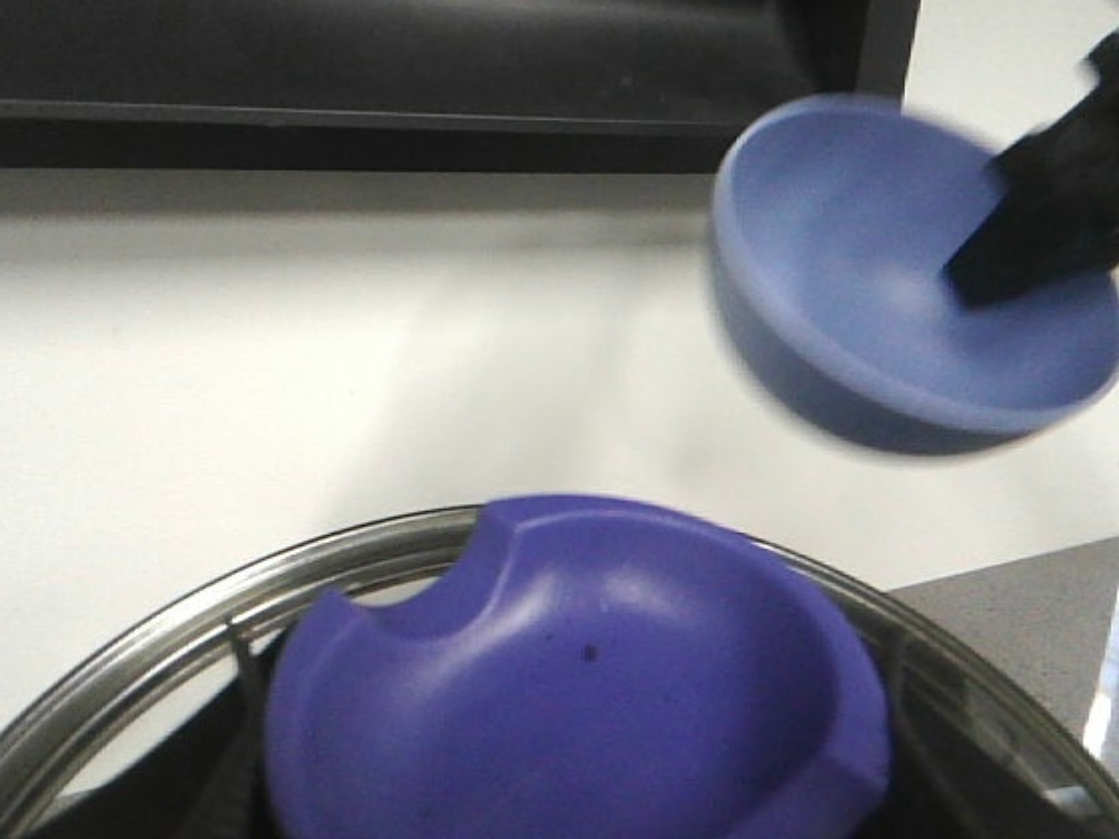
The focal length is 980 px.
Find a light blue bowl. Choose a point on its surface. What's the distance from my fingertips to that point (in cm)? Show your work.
Where the fingertips would meet: pixel (572, 695), depth: about 11.6 cm
Light blue bowl: pixel (847, 199), depth: about 38.0 cm
Ahead = object depth - fingertip depth = 38.0 - 11.6 = 26.4 cm
Right of the fingertips: about 10.5 cm
Down from the fingertips: about -11.6 cm
Straight-line distance = sqrt(ahead^2 + right^2 + down^2) = sqrt(26.4^2 + 10.5^2 + (-11.6)^2) = 30.7 cm
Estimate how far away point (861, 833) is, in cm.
9.8
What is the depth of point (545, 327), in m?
0.53
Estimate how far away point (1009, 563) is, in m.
0.76
